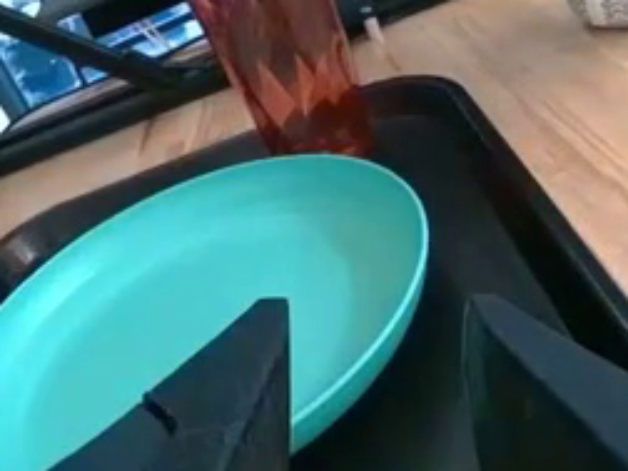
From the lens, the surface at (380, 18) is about 29.7 inches away.
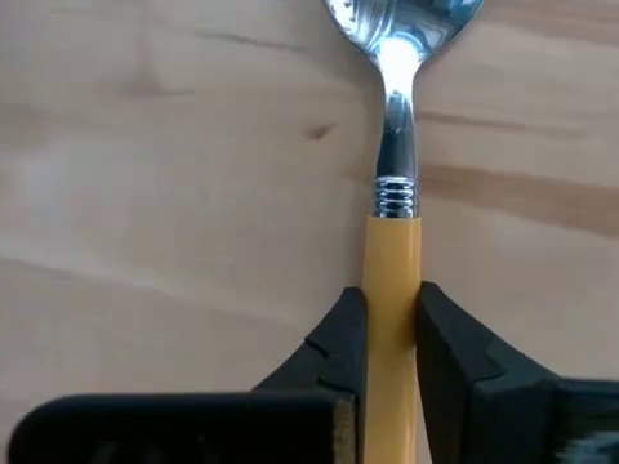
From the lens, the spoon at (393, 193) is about 3.9 inches away.
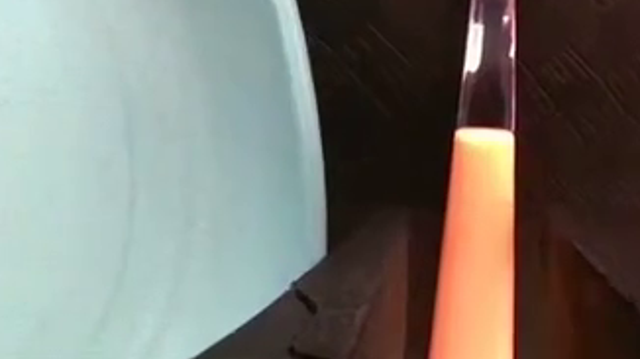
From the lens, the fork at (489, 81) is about 4.2 inches away.
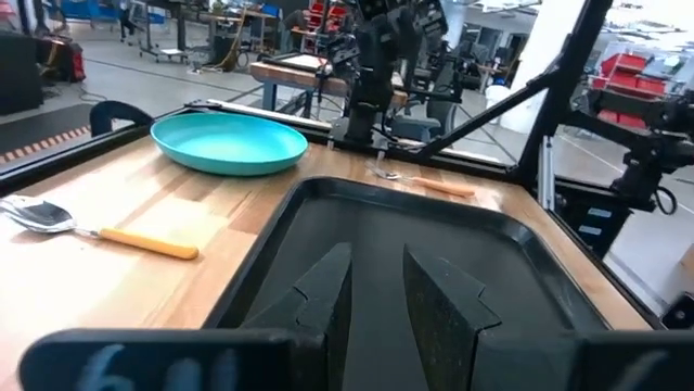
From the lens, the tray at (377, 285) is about 14.5 inches away.
